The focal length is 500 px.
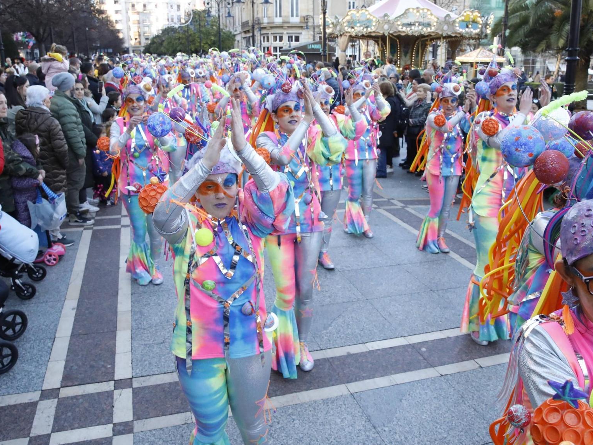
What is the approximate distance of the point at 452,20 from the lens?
19.1 metres

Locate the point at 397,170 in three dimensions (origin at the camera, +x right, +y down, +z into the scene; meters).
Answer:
(2.23, -1.15, 10.96)

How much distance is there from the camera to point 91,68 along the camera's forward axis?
1364 centimetres

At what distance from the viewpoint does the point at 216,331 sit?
228 cm

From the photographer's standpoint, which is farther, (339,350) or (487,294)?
(339,350)

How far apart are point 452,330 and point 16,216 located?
4690 mm

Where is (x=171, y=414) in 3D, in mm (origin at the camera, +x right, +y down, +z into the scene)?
(-807, 1240, 3309)

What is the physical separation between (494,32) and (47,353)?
71.1 ft

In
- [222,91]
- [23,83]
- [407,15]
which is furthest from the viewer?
[407,15]

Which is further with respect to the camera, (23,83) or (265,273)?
(23,83)

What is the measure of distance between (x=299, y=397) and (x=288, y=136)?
1908 millimetres

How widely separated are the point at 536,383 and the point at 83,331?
3895 millimetres

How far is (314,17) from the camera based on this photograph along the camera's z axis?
44874 mm

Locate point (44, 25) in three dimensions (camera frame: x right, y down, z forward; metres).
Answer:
(-11.02, -8.65, 22.06)

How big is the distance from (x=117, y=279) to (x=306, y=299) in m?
2.71

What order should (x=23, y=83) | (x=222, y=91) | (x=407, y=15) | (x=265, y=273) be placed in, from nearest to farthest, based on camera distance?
(x=222, y=91)
(x=265, y=273)
(x=23, y=83)
(x=407, y=15)

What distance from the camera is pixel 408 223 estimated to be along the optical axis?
7.38m

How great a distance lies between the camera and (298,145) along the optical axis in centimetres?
333

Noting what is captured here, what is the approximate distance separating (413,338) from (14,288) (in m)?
3.73

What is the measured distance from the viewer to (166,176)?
207 inches

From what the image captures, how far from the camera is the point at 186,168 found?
13.8ft

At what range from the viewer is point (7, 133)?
5.59 m
